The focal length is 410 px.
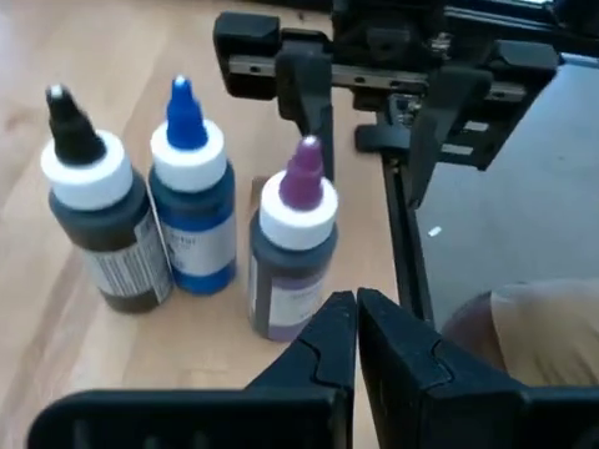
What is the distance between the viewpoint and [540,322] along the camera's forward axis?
570mm

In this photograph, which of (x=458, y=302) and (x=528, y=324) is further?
(x=458, y=302)

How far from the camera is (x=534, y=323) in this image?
0.575 m

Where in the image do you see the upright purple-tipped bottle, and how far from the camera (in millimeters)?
(290,240), 139 millimeters

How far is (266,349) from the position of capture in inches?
7.90

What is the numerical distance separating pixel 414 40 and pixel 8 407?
10.00 inches

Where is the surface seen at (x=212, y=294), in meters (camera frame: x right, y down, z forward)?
(-0.046, 0.037, 0.215)

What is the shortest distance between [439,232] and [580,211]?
0.600 metres

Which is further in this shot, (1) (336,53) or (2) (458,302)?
(2) (458,302)

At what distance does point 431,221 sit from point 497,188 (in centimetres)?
33.7

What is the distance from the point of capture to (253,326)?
0.200m

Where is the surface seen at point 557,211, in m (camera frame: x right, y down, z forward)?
(0.938, -0.048, 1.427)

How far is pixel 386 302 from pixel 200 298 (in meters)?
0.141

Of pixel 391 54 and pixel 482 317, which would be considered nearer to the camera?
pixel 391 54

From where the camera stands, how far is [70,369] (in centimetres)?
18.6

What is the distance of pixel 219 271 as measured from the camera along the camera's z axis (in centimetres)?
19.8

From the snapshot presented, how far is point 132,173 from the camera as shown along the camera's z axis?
0.498 ft

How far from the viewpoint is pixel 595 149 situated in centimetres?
168.1
